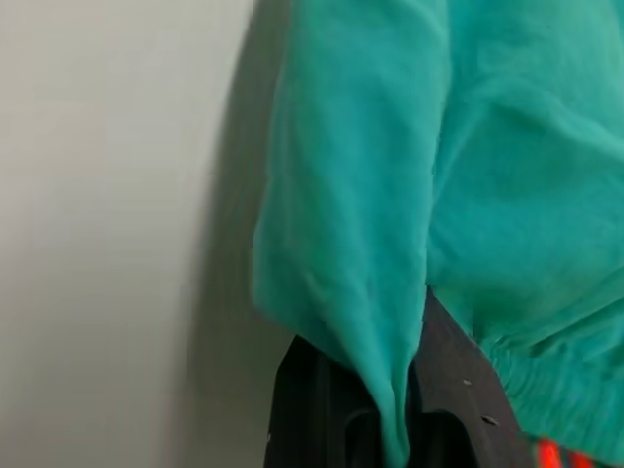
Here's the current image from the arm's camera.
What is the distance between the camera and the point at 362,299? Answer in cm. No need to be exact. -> ~6 cm
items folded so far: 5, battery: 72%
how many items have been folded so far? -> 5 items
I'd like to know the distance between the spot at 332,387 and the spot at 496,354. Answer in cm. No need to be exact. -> ~6 cm
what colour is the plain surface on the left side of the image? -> It's a pale grey or off-white.
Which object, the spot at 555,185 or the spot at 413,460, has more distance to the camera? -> The spot at 555,185
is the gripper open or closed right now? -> It looks closed on a fold of the fabric.
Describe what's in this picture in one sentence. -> A close-up of bunched teal fabric at the dark gripper fingers, over a plain pale surface, with a bit of red at the bottom right.
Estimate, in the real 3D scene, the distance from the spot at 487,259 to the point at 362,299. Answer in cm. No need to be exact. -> ~4 cm
